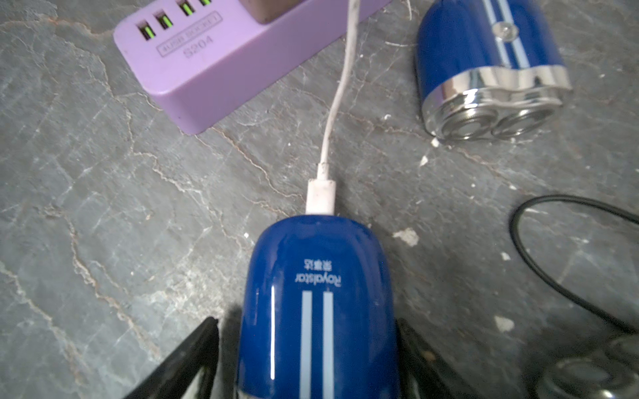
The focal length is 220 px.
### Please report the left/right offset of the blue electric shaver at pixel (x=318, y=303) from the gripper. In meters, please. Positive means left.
-0.003

